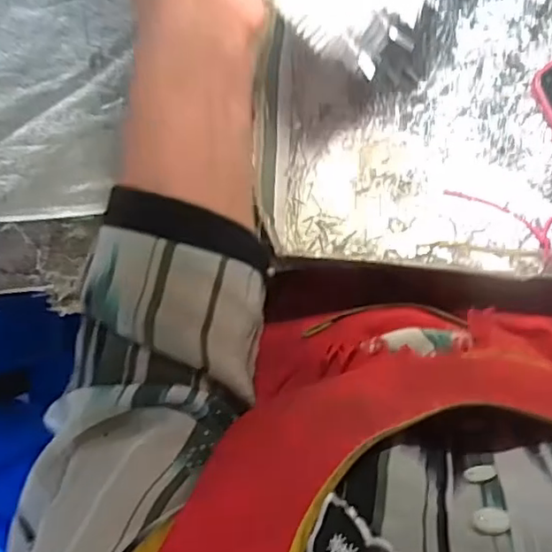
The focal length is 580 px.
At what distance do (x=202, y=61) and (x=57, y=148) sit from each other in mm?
195

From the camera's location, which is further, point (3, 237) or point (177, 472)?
point (3, 237)

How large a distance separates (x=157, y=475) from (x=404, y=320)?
239mm

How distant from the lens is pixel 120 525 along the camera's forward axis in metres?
0.221

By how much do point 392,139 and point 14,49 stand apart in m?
0.264

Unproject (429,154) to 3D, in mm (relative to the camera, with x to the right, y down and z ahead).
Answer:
(113, -84, 415)

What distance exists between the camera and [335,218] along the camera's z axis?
0.425 meters

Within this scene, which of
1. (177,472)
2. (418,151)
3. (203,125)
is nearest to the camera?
(177,472)

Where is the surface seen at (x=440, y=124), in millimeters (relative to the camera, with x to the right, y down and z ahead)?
(119, -105, 412)

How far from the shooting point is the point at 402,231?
0.421m

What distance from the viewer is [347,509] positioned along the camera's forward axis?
0.548 feet

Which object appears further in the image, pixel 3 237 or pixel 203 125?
pixel 3 237

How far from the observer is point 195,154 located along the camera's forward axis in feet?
0.978

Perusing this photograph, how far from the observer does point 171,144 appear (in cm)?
29.3

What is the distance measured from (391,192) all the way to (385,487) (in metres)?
0.262

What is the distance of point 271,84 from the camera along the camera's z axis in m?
0.404

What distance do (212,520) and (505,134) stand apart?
33.7 centimetres

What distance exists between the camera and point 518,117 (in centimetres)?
40.7

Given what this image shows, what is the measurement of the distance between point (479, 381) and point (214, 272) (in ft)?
0.482

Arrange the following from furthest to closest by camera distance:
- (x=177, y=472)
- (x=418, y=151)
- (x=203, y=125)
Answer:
1. (x=418, y=151)
2. (x=203, y=125)
3. (x=177, y=472)

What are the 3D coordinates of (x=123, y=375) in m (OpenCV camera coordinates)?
(-0.069, 0.050, 0.292)

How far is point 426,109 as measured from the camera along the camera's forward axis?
41.3cm
